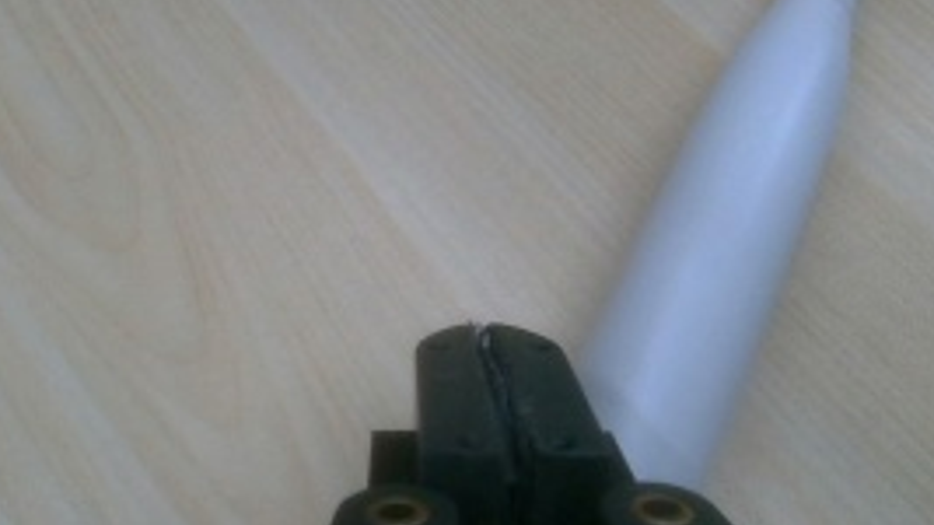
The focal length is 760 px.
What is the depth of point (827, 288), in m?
0.141
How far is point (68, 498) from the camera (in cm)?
13.3
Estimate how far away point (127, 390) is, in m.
0.140
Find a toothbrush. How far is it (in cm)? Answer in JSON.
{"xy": [673, 344], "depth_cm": 12.1}
